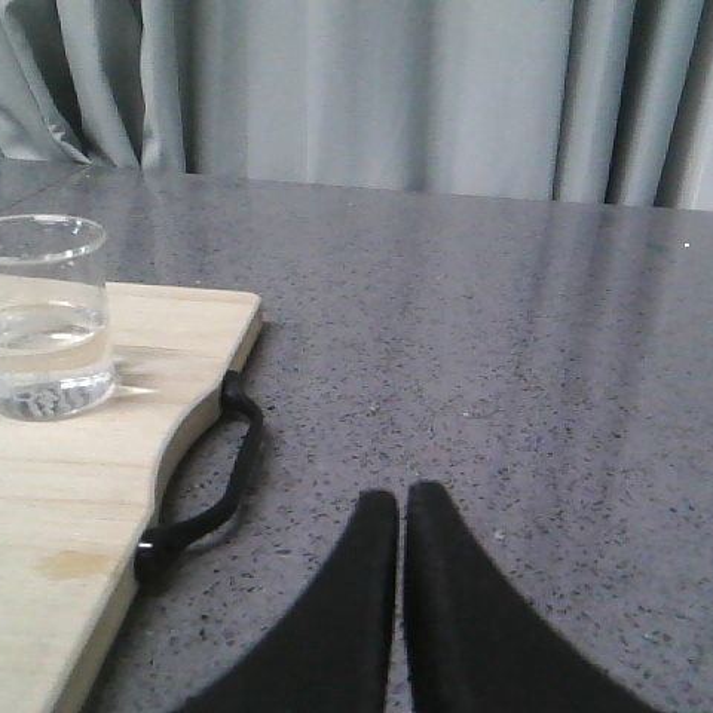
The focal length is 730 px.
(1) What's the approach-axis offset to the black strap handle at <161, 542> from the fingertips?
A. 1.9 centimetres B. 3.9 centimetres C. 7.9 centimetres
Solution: C
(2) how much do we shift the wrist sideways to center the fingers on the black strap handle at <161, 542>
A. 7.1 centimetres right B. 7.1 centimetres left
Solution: B
